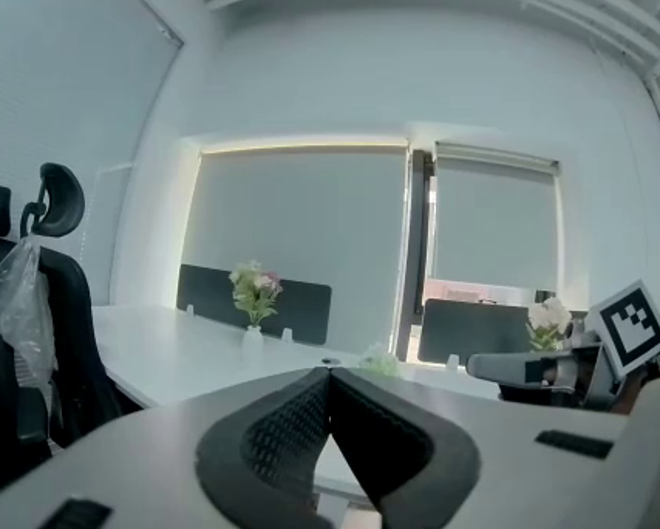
Question: Compute the depth of the small white vase located at x=252, y=337 in camera coordinates. (in centimeters)
Answer: The small white vase located at x=252, y=337 sits about 61.9 cm away.

Question: If I'm looking through this camera, how far away is point x=169, y=127? (in centimeters)
Answer: Depth: 105.5 cm.

Question: Say how far the small white vase located at x=252, y=337 is from point x=498, y=84. (in centimeters)
Answer: I'd say 151.8 cm.

Question: I'd like the distance from the camera to point x=159, y=290. (in centimeters)
Answer: The depth is 117.3 cm.

Question: From where this photo was taken, how far away is point x=387, y=262? (in centimeters)
Answer: Somewhere near 102.3 cm.

Question: Measure the straight-line distance from point x=159, y=290 to point x=387, y=262. (in centimeters)
Answer: They're about 125.9 cm apart.

Question: depth from camera for point x=320, y=271
(in centimeters)
Answer: Somewhere near 108.0 cm.

